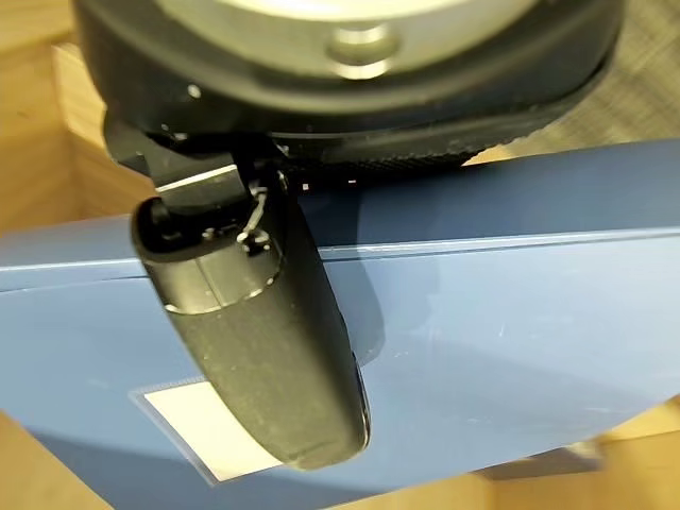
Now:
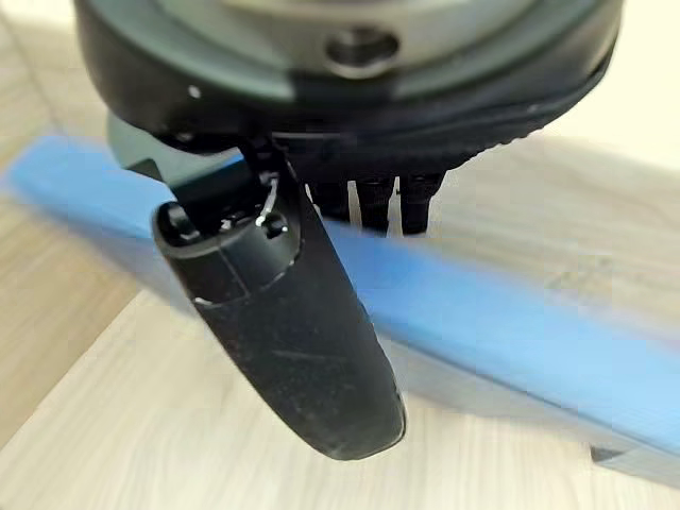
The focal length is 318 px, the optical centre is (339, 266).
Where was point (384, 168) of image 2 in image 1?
on the gripper
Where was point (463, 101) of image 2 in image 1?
on the gripper
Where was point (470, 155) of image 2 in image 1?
on the gripper
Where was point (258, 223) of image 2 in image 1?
moved
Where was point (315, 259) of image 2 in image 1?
on the gripper
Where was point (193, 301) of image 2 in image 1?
on the gripper
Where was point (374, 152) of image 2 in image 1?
on the gripper
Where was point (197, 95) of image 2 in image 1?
on the gripper
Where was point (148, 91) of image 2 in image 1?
on the gripper
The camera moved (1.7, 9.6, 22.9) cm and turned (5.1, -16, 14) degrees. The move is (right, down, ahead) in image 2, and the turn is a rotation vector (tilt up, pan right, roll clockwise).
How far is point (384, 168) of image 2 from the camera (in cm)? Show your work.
Same point in image 1: it moves with the camera, so can't triangulate
Depth by eye: about 6.7 cm
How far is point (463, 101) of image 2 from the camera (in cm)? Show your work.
Same point in image 1: it moves with the camera, so can't triangulate
Depth by eye: about 5.2 cm
